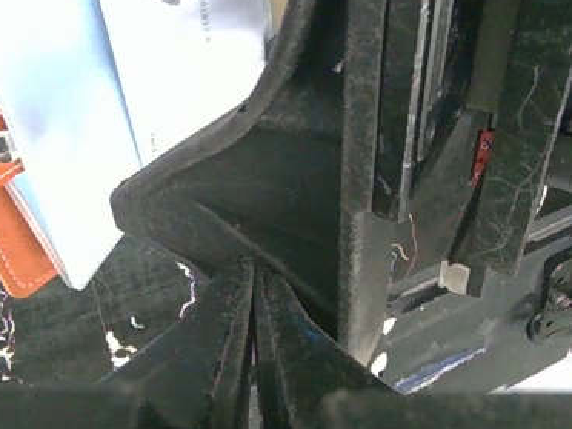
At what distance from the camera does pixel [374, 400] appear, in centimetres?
3.4 centimetres

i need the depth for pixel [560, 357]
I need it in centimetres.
52.3 centimetres

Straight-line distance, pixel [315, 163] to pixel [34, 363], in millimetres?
193 millimetres

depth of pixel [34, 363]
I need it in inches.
10.6 inches

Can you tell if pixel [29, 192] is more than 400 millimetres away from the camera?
nope

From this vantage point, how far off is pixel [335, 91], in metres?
0.108 metres

